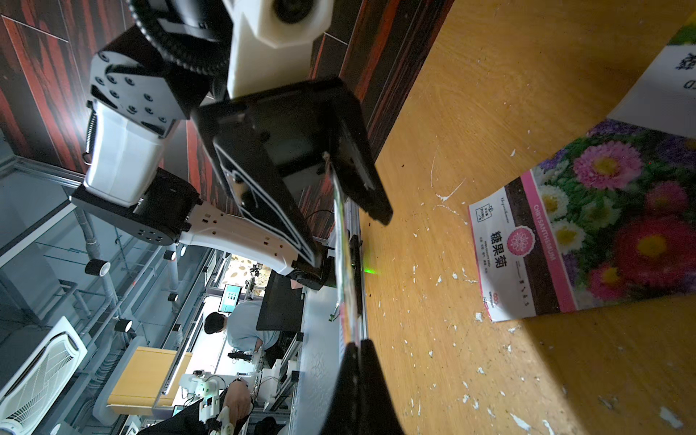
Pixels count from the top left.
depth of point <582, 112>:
18.5 centimeters.
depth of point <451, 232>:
28.9 centimeters.
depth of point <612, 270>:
14.6 centimeters.
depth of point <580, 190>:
17.4 centimeters.
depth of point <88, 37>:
54.6 centimeters.
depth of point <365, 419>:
6.1 centimeters.
